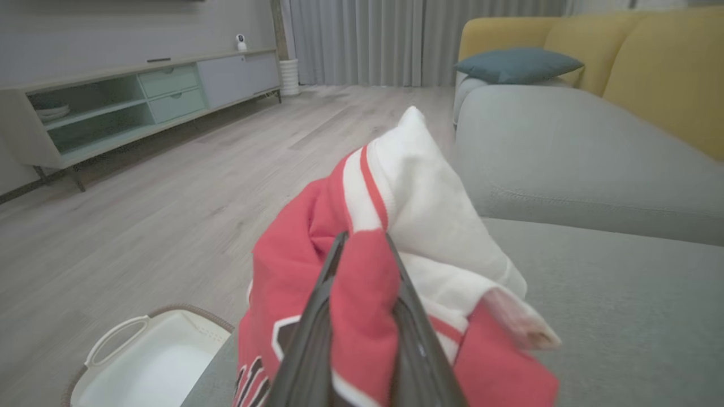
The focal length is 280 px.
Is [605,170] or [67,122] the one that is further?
[67,122]

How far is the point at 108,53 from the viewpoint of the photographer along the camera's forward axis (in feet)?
5.350

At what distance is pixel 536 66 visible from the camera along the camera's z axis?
1.341 metres

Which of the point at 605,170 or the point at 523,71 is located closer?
the point at 605,170

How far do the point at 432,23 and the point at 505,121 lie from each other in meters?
2.988

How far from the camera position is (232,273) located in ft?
2.760

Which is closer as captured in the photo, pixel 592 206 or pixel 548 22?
pixel 592 206

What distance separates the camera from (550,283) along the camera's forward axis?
27.3 cm

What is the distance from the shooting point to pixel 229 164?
153.7 centimetres

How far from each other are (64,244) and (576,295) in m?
1.524

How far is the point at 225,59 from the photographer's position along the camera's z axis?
2074 millimetres

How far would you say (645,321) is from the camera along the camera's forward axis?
22.7 cm

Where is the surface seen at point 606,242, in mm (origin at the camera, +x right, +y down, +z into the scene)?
(298, 33, 326)

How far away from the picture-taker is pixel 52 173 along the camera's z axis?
146.5 centimetres

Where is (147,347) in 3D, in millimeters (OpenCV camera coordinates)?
(-417, 258, 521)

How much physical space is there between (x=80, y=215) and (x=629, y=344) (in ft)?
5.705

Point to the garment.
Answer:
[418, 225]

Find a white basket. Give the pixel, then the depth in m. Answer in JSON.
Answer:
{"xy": [142, 362], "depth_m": 0.506}

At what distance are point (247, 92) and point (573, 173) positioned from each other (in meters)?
2.520

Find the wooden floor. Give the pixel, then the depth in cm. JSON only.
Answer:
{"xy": [169, 186], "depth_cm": 135.1}

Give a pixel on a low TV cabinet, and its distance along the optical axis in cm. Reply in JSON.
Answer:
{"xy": [113, 108], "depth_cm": 141.6}
